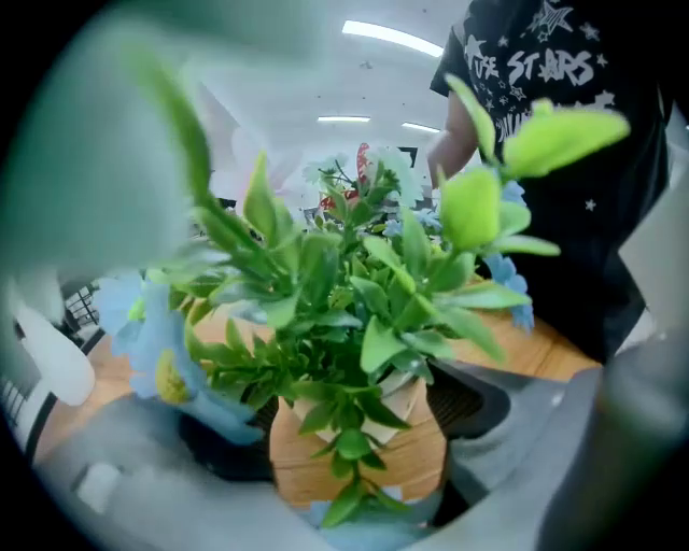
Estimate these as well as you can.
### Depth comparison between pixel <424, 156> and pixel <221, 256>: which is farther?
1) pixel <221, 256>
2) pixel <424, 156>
2

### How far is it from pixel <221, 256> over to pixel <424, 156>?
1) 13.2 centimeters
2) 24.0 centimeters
2

